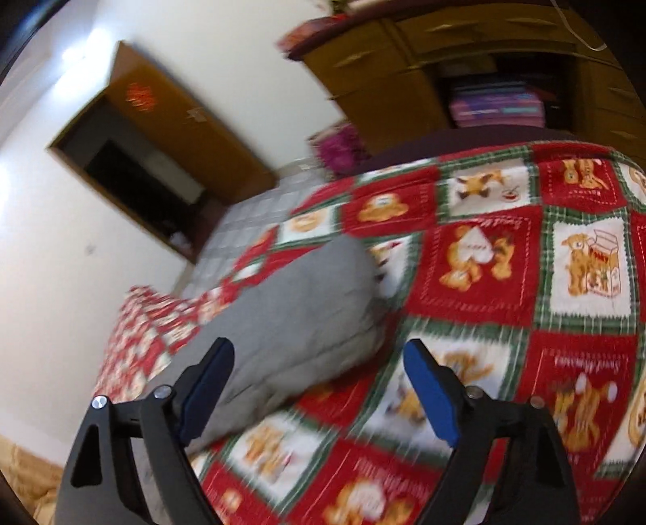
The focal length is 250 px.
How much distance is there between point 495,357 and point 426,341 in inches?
1.95

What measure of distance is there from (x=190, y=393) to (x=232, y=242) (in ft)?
6.562

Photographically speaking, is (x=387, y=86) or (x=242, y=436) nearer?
(x=242, y=436)

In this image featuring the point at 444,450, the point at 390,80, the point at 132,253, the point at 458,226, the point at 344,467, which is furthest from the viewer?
the point at 132,253

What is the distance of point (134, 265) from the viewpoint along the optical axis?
1.717 metres

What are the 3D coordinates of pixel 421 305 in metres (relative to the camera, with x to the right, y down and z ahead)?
(0.076, 0.022, 0.165)

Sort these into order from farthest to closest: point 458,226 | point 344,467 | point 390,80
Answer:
point 390,80, point 458,226, point 344,467

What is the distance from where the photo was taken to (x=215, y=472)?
17.8 cm

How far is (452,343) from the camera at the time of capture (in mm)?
136

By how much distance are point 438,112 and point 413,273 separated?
1.890 ft

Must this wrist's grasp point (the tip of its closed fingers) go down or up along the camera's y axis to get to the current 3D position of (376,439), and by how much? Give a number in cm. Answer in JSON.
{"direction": "down", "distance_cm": 6.9}

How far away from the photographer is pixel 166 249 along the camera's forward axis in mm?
1951

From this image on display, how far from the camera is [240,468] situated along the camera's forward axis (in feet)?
0.558

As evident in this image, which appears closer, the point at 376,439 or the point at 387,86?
the point at 376,439

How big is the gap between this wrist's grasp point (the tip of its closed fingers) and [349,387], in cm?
6.2

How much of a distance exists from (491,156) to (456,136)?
0.093 m

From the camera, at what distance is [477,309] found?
0.136 m

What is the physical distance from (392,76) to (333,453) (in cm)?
71.9

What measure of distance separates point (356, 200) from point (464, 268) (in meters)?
0.155

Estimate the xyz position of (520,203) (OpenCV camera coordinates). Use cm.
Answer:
(16.7, -5.8, 14.4)

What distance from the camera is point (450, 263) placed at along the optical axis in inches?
6.51

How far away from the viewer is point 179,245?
2.088 m

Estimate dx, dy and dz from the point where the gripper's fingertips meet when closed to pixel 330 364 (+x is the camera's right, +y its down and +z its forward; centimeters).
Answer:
(1.0, 2.4, 3.3)

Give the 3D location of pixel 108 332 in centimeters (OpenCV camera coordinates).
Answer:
(-171.9, 47.6, 149.5)

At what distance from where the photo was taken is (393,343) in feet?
0.537

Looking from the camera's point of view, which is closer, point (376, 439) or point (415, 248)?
point (376, 439)

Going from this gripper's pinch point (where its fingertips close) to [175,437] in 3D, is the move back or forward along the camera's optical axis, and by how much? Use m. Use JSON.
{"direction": "back", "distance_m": 0.079}
